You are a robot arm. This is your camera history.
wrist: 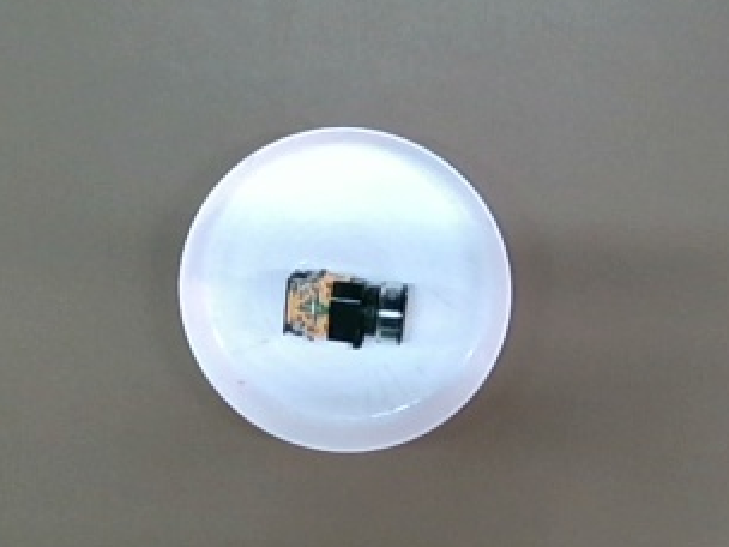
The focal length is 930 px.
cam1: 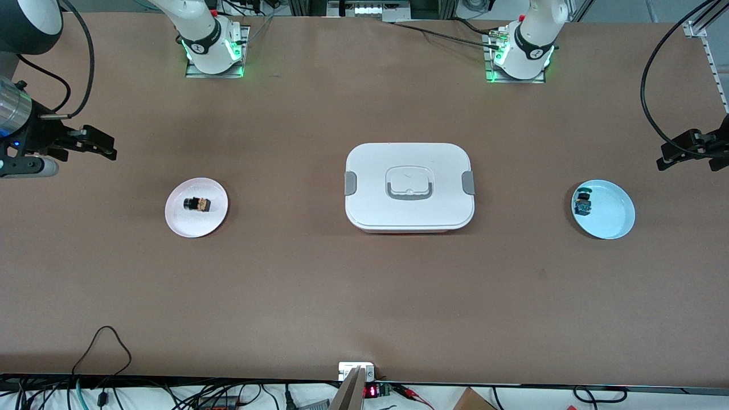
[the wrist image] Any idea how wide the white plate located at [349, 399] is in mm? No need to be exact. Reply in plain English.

It's about 187mm across.

